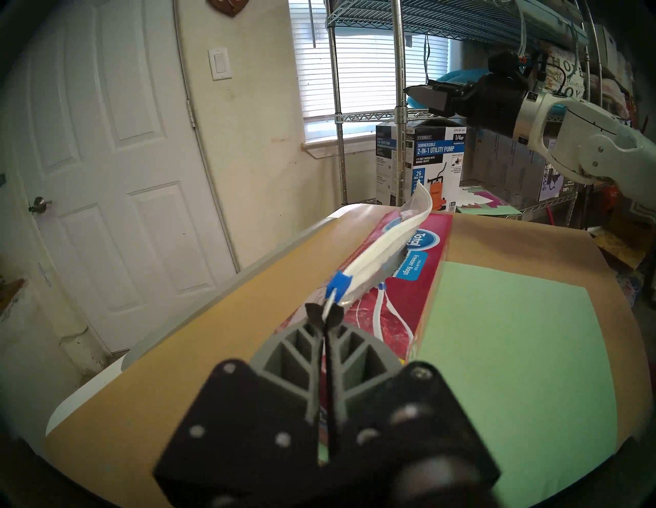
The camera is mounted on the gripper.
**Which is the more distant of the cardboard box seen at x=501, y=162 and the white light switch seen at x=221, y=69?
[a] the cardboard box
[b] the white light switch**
a

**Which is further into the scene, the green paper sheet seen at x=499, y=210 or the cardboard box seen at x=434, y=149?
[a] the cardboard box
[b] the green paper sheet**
b

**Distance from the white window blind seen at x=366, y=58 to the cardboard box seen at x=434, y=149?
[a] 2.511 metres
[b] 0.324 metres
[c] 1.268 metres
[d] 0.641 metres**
d

